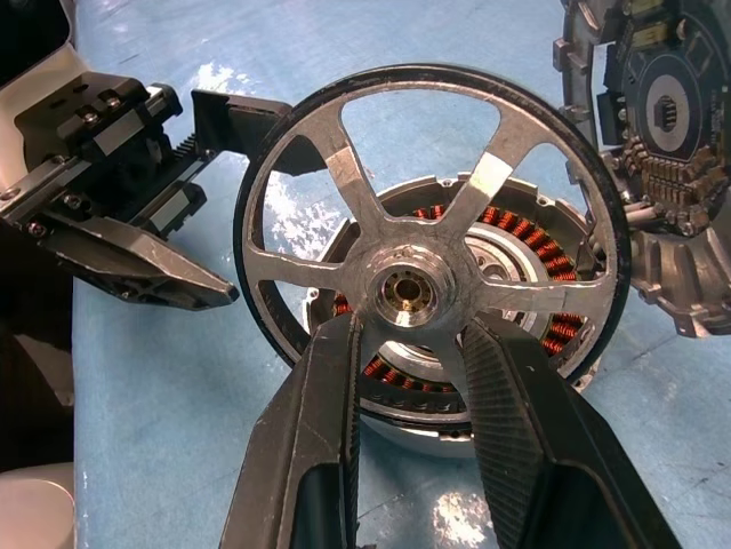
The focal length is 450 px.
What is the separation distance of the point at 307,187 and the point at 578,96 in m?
0.139

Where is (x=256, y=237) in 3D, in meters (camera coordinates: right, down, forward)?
(-0.026, -0.010, 0.112)

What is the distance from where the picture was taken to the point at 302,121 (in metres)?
0.094

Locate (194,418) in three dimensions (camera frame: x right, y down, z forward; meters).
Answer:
(-0.063, 0.054, 0.170)

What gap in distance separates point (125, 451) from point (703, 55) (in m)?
0.205

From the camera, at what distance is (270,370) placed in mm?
177

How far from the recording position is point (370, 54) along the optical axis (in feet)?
0.986

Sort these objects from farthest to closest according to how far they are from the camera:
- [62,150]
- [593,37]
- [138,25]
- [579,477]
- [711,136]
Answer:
[138,25] > [62,150] > [593,37] > [711,136] > [579,477]

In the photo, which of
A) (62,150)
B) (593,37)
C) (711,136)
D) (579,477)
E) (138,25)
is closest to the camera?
(579,477)

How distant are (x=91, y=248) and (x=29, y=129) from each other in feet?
0.156

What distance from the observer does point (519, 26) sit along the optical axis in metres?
0.282

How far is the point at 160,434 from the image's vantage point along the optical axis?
0.556 feet

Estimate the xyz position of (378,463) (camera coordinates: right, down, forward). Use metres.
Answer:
(0.006, 0.061, 0.145)

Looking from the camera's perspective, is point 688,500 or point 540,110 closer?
point 540,110

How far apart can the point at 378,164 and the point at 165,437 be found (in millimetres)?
163

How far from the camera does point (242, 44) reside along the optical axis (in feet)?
1.143

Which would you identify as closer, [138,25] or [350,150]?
[350,150]

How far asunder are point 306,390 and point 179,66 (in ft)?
1.174

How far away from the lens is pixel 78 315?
218 mm

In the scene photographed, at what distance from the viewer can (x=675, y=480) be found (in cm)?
12.5

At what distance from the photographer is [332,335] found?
0.083m

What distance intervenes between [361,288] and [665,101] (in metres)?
0.074

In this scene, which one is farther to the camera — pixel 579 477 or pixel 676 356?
pixel 676 356
